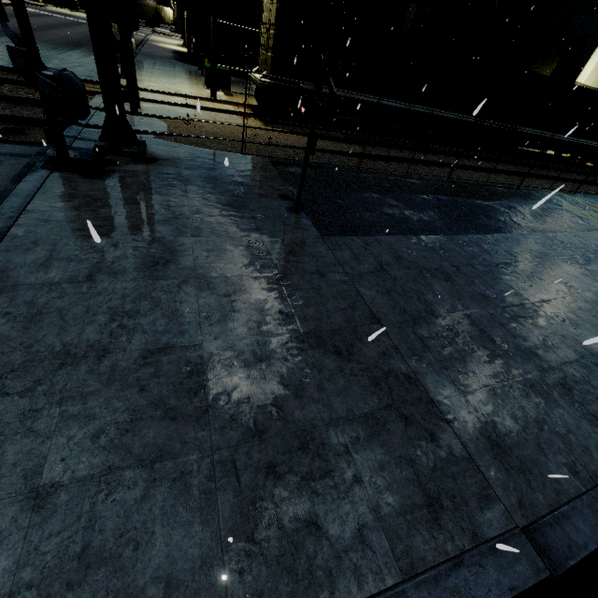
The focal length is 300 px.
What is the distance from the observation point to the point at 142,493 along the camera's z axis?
2.32 metres

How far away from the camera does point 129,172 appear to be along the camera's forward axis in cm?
667

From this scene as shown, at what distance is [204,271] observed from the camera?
4.53m

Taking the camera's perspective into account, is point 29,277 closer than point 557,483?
No

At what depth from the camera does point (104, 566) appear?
1.99 m

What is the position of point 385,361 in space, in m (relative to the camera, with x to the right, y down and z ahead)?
(1.11, 0.80, 3.85)

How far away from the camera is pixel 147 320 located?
3.62 meters

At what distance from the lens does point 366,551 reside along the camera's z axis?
7.60ft

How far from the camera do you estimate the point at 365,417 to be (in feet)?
10.5

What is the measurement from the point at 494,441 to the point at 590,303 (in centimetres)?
498

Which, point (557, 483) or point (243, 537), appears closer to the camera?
point (243, 537)

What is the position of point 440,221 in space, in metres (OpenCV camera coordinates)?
(4.28, -2.33, 9.03)

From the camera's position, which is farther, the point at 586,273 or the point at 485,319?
the point at 586,273

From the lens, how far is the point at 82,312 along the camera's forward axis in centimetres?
353

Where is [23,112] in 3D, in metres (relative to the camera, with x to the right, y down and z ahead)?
(-8.02, -5.43, 8.71)

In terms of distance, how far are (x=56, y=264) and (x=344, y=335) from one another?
13.1ft

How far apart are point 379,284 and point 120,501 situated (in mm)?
4370

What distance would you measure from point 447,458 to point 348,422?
1.03m

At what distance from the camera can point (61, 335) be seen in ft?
10.6

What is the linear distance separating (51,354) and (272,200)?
5.24 m

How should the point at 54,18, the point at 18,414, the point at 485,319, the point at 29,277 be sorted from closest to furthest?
the point at 18,414
the point at 29,277
the point at 485,319
the point at 54,18

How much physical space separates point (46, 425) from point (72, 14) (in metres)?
71.5

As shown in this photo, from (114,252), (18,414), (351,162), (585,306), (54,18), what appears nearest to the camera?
(18,414)
